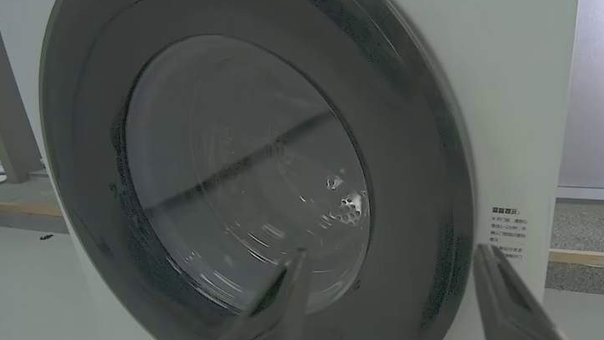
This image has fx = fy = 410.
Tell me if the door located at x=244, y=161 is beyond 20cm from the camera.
yes
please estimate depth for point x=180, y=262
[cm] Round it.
55cm
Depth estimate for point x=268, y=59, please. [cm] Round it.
42cm
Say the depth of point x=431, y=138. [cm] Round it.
30cm
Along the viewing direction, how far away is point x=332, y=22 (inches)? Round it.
13in
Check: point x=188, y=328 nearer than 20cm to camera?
no
